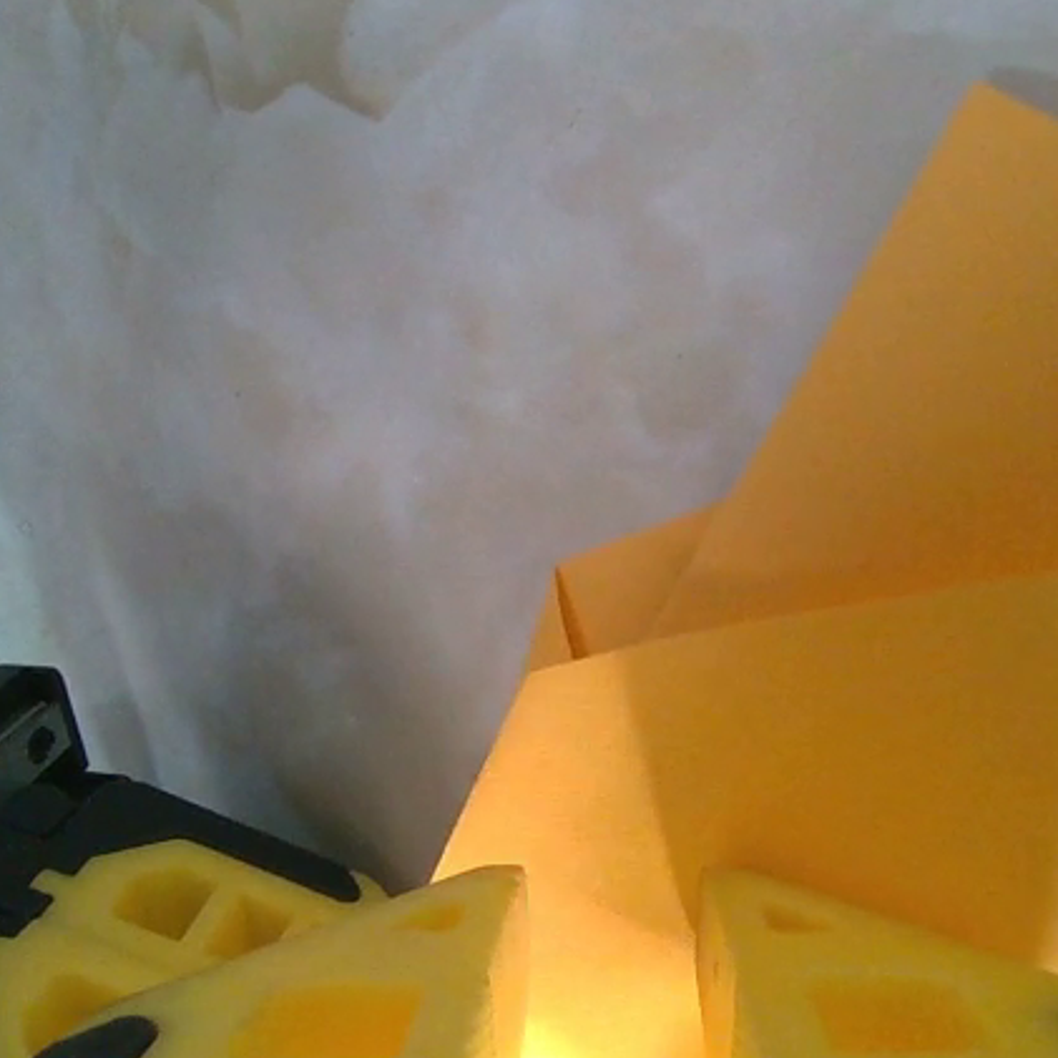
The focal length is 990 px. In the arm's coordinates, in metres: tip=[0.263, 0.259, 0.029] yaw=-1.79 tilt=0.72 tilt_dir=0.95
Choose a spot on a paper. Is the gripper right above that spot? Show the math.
Paper: pixel (1014, 584)
Where the gripper would land: (637, 902)
Gap right in the image ~ 0.031 m
Gap up in the image ~ 0.035 m
Image right, in the arm's axes = (cos(yaw), sin(yaw)) = (cos(-1.79), sin(-1.79)) = (-0.217, -0.976)
Image up, in the arm's axes = (-sin(yaw), cos(yaw)) = (0.976, -0.217)
Move = gap right * image right + gap up * image up = 0.031 * (-0.217, -0.976) + 0.035 * (0.976, -0.217) = (0.027, -0.038) m
New position = tip + move = (0.263, 0.259) + (0.027, -0.038) = (0.290, 0.221) m
Distance to move = sqrt(0.027**2 + (-0.038)**2) = 0.047 m
Lined up (within 0.02 m)? 0.047 >= 0.02, so no
